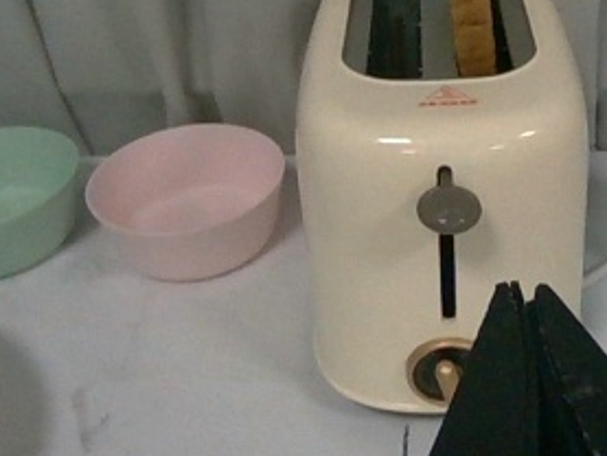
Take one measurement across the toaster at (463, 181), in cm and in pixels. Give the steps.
Physical size ≈ 12.2 cm
Endpoints: (299, 181), (586, 181)
Size in the image = 586 − 299 = 287 px
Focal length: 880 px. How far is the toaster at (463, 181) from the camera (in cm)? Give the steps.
Depth = focal length × physical size / size in the image = 880 × 12.2 / 287 = 37.4 cm
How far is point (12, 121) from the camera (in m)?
0.602
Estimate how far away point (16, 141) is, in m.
0.578
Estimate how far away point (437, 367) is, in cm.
38.3
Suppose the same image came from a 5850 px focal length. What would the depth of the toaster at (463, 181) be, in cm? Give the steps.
Depth = focal length × physical size / size in the image = 5850 × 12.2 / 287 = 248.7 cm
